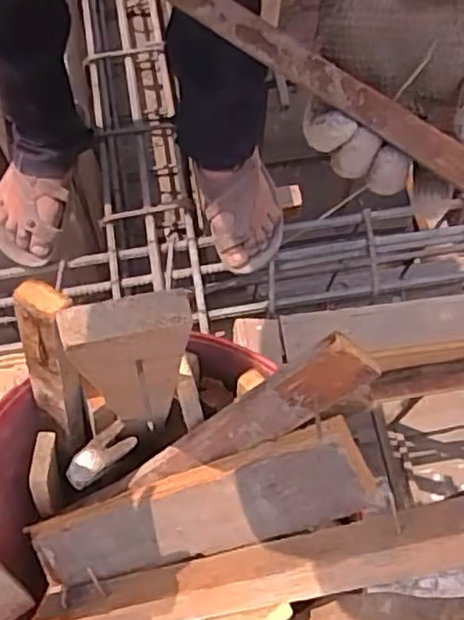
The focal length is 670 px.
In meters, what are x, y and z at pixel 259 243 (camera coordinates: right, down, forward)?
(0.040, -0.097, 0.978)

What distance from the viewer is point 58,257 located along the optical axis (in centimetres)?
97.4

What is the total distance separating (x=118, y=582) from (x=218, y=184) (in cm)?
59.2

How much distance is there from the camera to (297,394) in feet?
1.41

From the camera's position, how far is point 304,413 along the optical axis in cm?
43.9

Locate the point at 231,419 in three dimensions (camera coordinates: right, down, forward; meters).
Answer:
(-0.001, 0.073, 0.451)

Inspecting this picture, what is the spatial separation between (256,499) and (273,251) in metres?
0.58

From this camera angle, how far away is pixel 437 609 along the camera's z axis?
1.047 ft

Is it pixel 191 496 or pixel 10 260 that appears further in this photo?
pixel 10 260

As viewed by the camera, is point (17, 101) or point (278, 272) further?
point (278, 272)

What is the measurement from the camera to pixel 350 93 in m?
0.39

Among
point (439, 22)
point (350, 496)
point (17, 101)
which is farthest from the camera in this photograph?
point (17, 101)

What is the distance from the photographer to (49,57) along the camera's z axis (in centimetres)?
84.3

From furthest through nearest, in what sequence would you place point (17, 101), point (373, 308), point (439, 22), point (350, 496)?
1. point (373, 308)
2. point (17, 101)
3. point (350, 496)
4. point (439, 22)

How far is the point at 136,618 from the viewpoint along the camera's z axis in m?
0.45

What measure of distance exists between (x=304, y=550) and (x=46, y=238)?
0.65 meters

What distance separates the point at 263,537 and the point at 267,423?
0.263 ft

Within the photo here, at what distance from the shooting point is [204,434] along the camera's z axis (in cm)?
46.7

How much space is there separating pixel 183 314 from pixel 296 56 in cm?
19.8

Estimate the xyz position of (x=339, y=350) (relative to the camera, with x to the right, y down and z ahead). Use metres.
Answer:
(0.064, 0.024, 0.403)

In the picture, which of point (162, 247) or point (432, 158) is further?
point (162, 247)

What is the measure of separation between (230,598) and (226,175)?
0.63 metres

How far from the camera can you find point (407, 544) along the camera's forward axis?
0.39m
